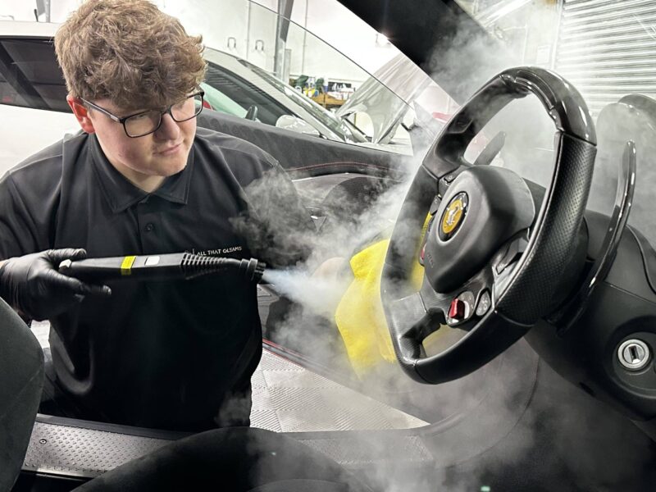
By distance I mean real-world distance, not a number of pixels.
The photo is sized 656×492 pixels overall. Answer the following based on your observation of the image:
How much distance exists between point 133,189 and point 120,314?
0.89 feet

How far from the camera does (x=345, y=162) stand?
2191 mm

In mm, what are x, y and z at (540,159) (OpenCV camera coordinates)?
(372, -151, 1038)

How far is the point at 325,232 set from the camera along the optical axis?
5.17ft

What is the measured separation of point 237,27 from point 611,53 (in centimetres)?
111

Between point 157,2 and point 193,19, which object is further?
point 193,19

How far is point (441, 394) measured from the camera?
134 centimetres

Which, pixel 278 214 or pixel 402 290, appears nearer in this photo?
pixel 402 290

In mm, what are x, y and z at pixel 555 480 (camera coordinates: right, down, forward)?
(425, 439, 1110)

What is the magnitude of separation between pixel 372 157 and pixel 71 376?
1214 millimetres

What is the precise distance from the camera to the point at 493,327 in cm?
69

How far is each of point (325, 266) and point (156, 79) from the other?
597 millimetres

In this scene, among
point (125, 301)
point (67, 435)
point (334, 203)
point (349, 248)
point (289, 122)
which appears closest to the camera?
point (67, 435)

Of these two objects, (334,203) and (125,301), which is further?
(334,203)

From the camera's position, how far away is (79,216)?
1.19 m

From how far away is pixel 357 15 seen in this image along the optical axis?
125 centimetres

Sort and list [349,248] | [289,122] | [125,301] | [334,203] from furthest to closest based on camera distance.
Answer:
[289,122] → [334,203] → [349,248] → [125,301]

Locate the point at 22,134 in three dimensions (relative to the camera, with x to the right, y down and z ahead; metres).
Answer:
(-0.90, -0.33, 1.74)

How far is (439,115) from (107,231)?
77 centimetres

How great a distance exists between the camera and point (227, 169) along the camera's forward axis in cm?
129

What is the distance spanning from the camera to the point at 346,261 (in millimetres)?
1416

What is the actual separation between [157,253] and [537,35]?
2.94 ft

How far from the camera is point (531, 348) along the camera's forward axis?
1073 mm
